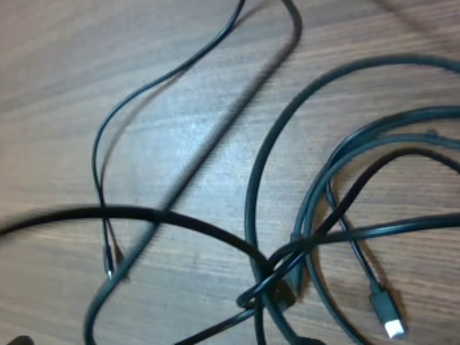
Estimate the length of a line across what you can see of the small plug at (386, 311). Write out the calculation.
Physical span ~ 2.3 cm
Edge pixels: (378, 293), (398, 337)
Apparent span = sqrt((398 - 378)**2 + (337 - 293)**2) = 48 px
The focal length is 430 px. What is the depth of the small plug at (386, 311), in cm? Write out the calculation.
Distance = focal length * physical span / apparent span = 430 * 2.3 / 48 = 20.6 cm
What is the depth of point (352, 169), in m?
0.233
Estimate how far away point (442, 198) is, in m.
0.206
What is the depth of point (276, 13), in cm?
26.6
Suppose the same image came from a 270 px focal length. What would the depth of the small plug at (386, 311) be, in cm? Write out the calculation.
Distance = focal length * physical span / apparent span = 270 * 2.3 / 48 = 12.9 cm
